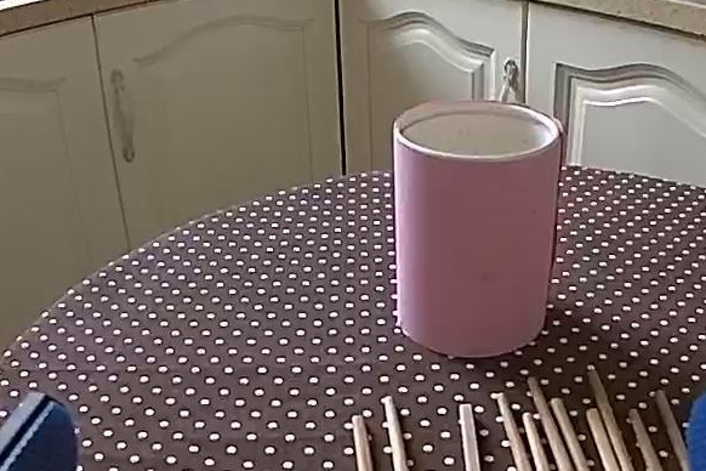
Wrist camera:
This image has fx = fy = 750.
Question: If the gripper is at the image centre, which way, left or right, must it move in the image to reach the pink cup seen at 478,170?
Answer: Right

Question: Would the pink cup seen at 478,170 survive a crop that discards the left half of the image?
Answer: Yes

